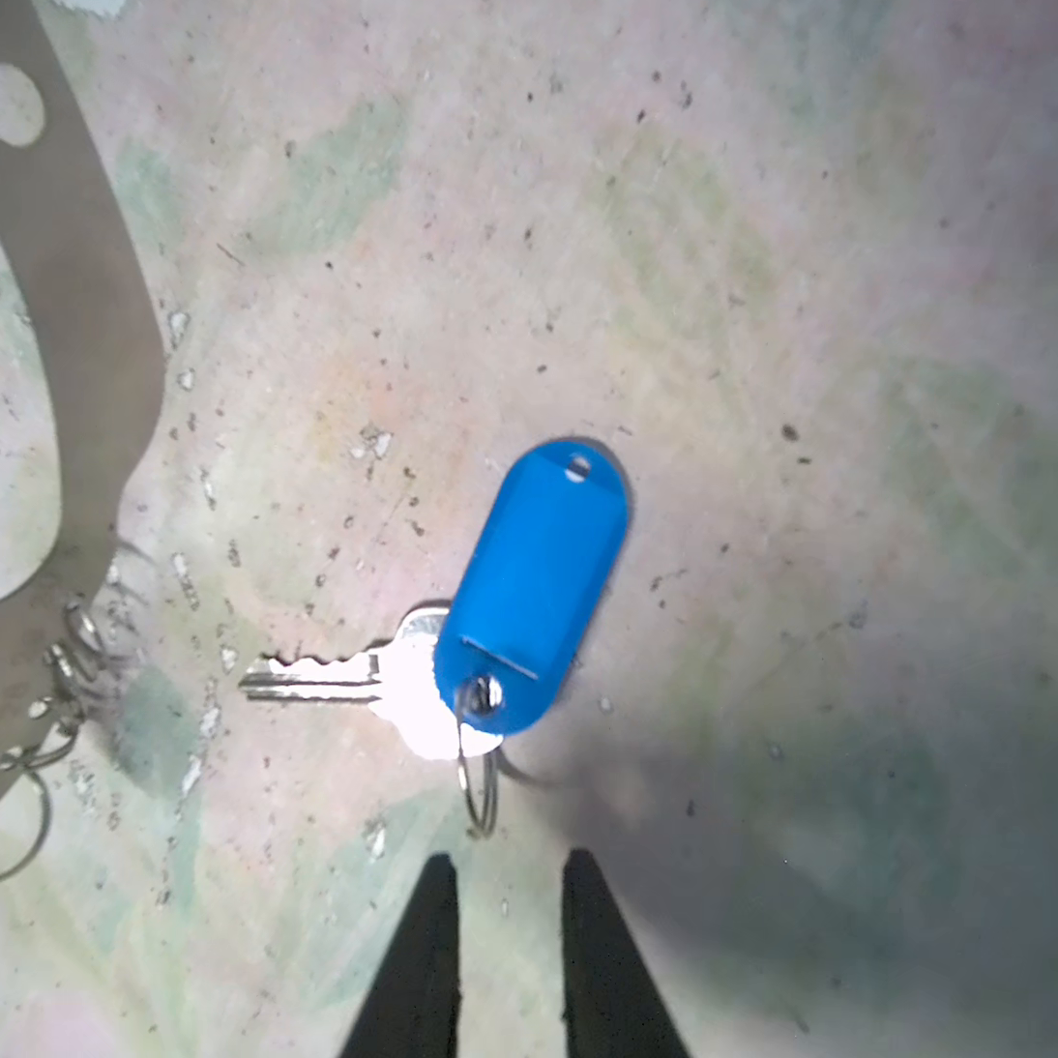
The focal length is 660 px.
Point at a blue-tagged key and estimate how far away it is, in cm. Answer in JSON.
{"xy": [553, 537], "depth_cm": 10.5}
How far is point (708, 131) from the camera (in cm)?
10.2
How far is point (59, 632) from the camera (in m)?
0.136
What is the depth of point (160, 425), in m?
0.128
